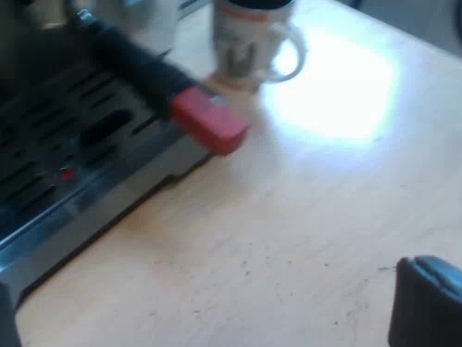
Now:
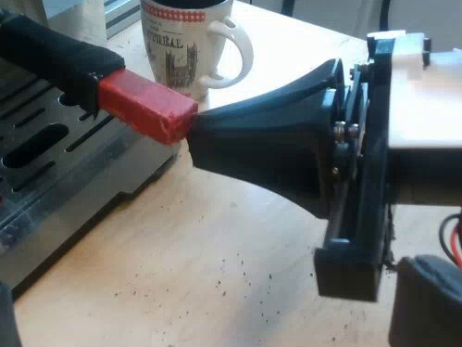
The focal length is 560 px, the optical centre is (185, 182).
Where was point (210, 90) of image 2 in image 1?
[264, 83]
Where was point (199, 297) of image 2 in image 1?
[226, 273]
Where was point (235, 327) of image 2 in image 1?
[253, 303]
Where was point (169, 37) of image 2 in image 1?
[234, 32]
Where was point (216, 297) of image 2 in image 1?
[240, 275]
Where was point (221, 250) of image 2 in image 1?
[251, 234]
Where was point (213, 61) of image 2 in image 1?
[270, 58]
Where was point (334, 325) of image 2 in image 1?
[338, 312]
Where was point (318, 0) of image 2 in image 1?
out of view
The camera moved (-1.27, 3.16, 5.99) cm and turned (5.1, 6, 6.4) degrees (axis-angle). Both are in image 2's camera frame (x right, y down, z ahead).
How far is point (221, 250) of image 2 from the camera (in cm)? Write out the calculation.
In image 1: (251, 234)
Lens distortion: small
Corrected for the turn = (251, 234) rotated by (-5.1, -6, -6.4) degrees = (201, 280)
Disparity in y = 280 - 250 = 30 px
Pixels from centre = 280 - 182 = 98 px
Depth = (focal length · move down - pixels from centre · move ahead) / disparity = (560 · 3.16 - 98 · 5.99) / 30 = (1769.6 - 587.02) / 30 = 1182.58 / 30 = 39.4 cm
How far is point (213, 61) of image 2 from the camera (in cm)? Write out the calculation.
In image 1: (270, 58)
Lens distortion: small
Corrected for the turn = (270, 58) rotated by (-5.1, -6, -6.4) degrees = (199, 105)
Disparity in y = 105 - 61 = 44 px
Pixels from centre = 105 - 182 = -77 px
Depth = (focal length · move down - pixels from centre · move ahead) / disparity = (560 · 3.16 - (-77) · 5.99) / 44 = (1769.6 - (-461.23)) / 44 = 2230.83 / 44 = 50.7 cm
